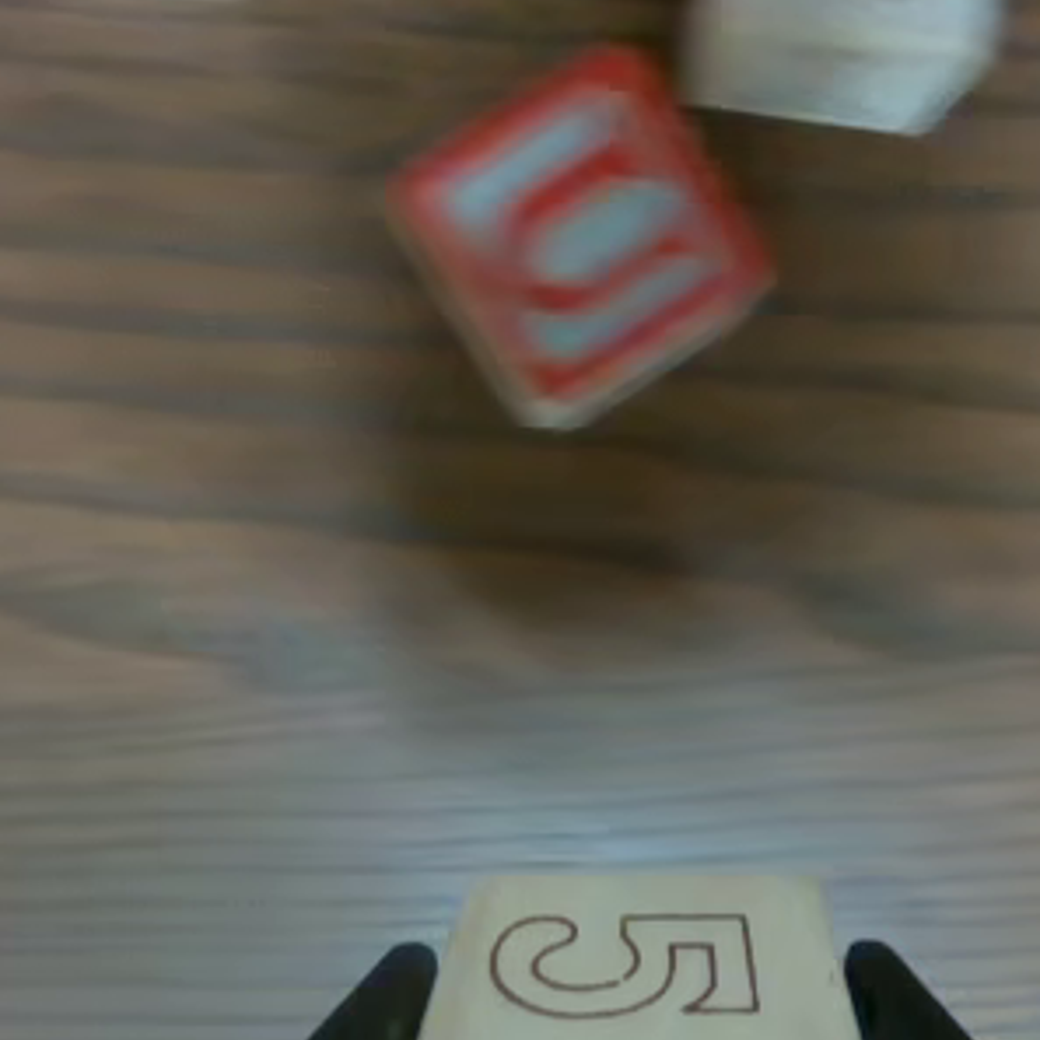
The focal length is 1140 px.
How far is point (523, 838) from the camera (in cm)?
15.9
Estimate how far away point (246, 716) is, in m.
0.156
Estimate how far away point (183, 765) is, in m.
0.156
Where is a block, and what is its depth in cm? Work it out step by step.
Pixel: (565, 218)
Edges: (501, 111), (663, 369)
Size in pixels = sqrt((663 - 501)^2 + (369 - 111)^2) = 305 px
Actual size ≈ 3.2 cm
Distance from the camera = focal length * actual size / size in pixels = 1140 * 3.2 / 305 = 12.0 cm
